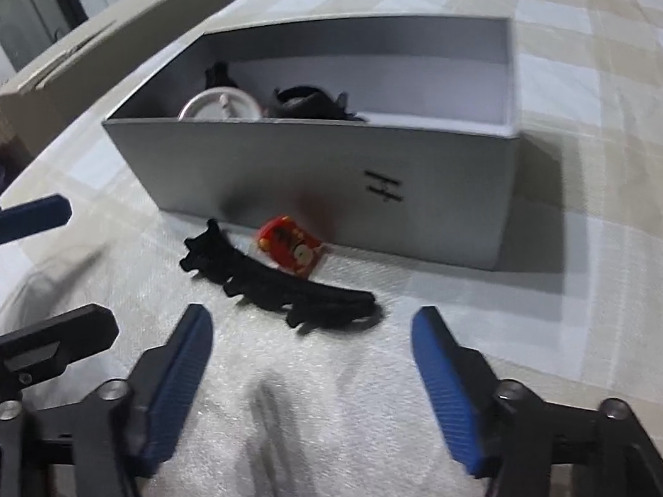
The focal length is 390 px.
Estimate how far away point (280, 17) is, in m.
0.394
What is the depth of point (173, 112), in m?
0.208
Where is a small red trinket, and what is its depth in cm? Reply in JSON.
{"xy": [290, 245], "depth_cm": 15.3}
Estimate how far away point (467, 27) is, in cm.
15.8
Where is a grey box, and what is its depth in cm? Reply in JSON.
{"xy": [336, 177], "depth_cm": 13.2}
